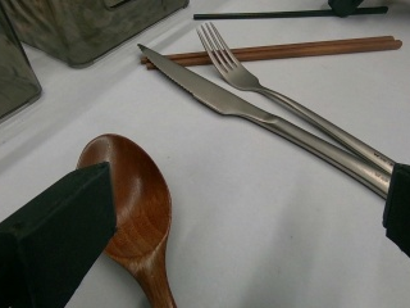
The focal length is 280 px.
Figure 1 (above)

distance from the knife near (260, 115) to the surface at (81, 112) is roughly 4.6 in
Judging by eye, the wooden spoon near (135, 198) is 5.5 in from the camera.
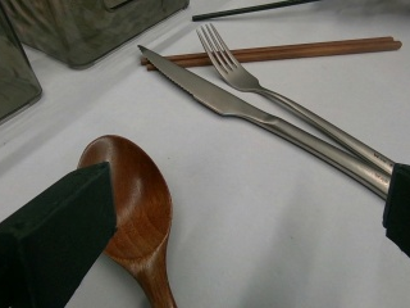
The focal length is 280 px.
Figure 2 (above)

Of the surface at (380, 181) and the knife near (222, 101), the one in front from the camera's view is the surface at (380, 181).
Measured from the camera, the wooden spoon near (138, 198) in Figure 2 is 5.5 in away.
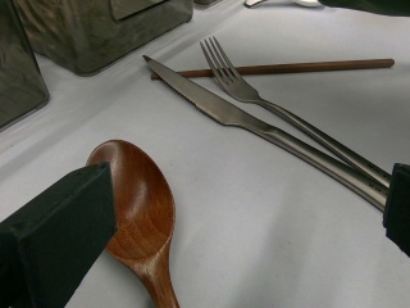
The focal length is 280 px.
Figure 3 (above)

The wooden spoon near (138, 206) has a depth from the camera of 5.7 in.
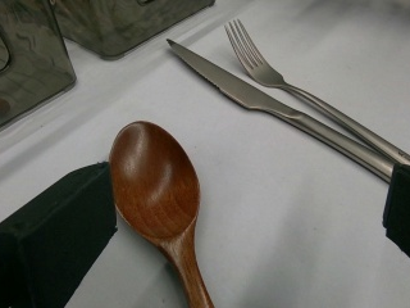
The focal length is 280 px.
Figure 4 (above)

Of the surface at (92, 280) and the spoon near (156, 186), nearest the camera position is the surface at (92, 280).
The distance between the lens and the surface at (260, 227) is 5.5 in.
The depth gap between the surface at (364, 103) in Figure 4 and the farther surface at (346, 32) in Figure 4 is 2.8 in.
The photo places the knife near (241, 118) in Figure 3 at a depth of 7.9 in.
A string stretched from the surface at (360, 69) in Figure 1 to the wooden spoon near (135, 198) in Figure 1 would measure 8.7 in.
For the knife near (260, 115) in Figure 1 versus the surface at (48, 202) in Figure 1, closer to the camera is the surface at (48, 202) in Figure 1.
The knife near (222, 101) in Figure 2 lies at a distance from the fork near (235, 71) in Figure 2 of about 1.5 in.
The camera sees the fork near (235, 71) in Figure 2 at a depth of 8.6 in.
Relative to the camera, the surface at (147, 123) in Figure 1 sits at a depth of 7.2 in.
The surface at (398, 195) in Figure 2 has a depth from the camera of 2.8 in.
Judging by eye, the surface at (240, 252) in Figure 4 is 5.2 in from the camera.
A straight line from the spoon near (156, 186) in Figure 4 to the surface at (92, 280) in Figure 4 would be 1.9 in long.
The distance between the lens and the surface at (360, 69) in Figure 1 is 9.4 in.
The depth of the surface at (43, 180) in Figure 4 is 5.9 in.
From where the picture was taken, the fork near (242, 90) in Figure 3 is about 8.8 in away.
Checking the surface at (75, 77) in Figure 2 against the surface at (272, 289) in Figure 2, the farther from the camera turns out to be the surface at (75, 77) in Figure 2.
